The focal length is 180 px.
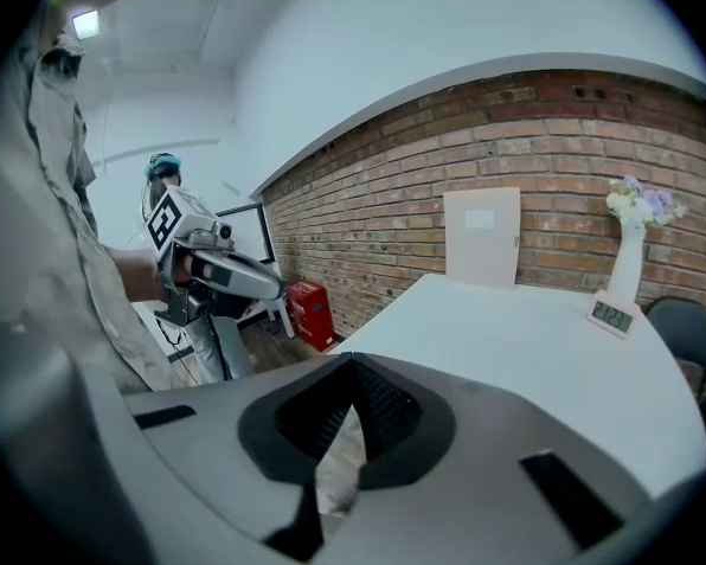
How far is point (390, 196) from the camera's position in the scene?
0.742 m

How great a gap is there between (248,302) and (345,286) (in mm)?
1005

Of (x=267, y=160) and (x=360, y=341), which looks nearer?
(x=360, y=341)

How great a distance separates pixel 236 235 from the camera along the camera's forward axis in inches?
46.76

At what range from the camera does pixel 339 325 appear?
1.476 m

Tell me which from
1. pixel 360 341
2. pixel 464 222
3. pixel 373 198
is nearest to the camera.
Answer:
pixel 360 341

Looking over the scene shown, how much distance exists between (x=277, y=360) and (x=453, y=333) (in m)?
1.497

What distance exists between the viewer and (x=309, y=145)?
77.6cm

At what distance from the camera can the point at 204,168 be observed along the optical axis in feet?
4.466

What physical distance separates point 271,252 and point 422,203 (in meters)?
1.138

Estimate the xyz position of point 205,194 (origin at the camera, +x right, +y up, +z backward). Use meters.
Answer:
(-1.585, 0.905, -1.454)

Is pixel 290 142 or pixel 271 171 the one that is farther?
pixel 271 171

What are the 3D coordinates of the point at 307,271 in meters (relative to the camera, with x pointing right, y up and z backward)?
(-0.398, 0.091, -1.533)

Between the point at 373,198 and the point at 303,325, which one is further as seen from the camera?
the point at 303,325

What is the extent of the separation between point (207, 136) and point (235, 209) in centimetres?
127.1

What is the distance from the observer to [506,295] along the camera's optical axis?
469 millimetres

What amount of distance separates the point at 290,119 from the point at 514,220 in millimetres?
1226

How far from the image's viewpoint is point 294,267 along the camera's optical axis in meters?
1.696

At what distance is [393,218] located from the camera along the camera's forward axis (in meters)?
0.775

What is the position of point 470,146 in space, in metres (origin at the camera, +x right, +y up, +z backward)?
(0.405, 0.454, -0.443)

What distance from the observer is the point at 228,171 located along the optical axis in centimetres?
152.0

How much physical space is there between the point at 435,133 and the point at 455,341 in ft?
2.291

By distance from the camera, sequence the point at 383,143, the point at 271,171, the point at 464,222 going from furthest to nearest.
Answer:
the point at 271,171 → the point at 383,143 → the point at 464,222
